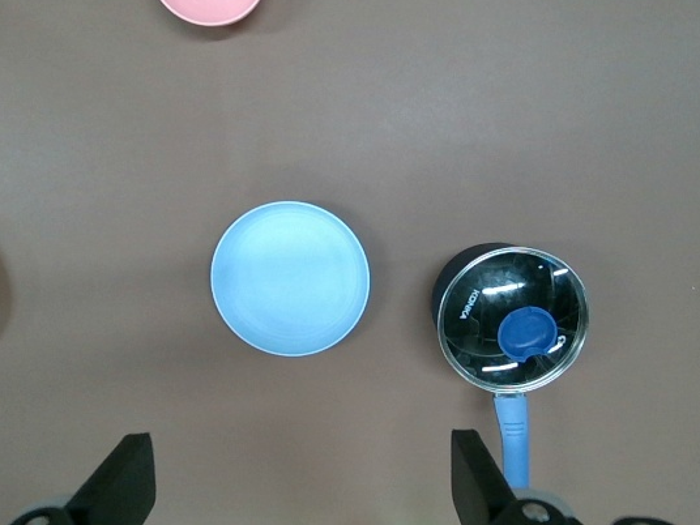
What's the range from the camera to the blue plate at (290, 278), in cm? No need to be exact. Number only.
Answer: 65
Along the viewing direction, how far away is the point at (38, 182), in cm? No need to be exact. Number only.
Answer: 63
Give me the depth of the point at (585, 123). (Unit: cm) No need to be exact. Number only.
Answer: 62
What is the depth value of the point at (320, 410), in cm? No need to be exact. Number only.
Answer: 69
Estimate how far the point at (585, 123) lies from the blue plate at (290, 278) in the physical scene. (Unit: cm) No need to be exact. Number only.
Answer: 41
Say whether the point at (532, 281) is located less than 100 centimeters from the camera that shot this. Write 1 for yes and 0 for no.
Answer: 1
